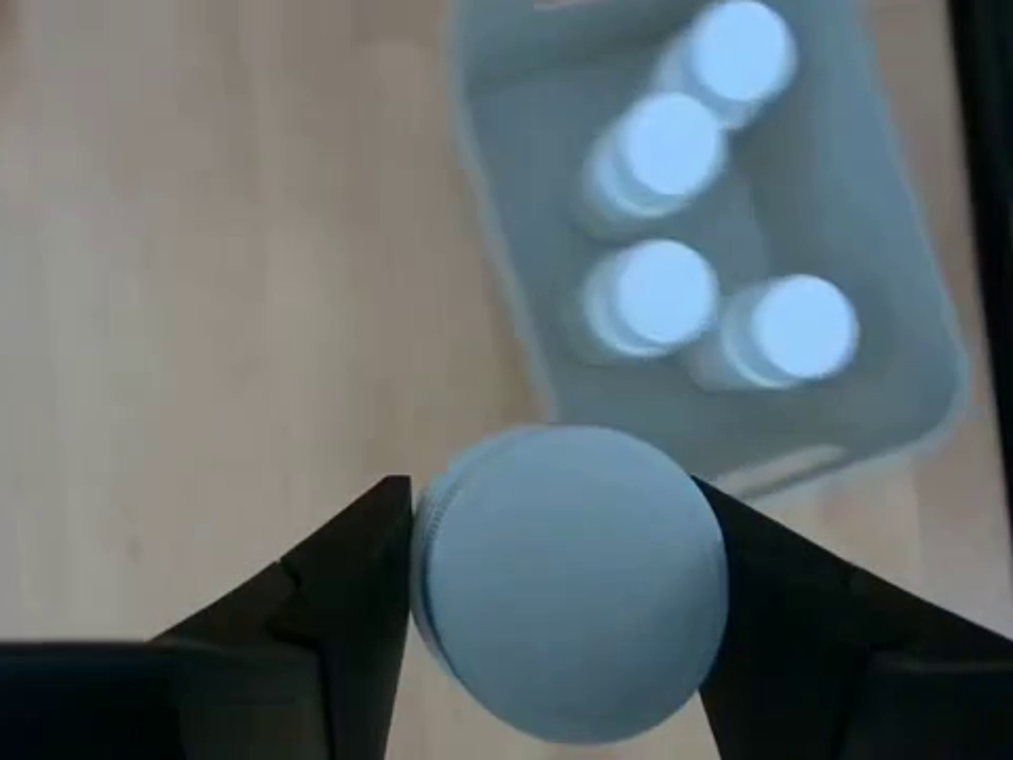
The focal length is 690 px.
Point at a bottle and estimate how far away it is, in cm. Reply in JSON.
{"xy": [781, 340], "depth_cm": 23.4}
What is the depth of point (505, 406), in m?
0.30
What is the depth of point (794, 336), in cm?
23.4
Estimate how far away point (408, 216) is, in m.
0.30
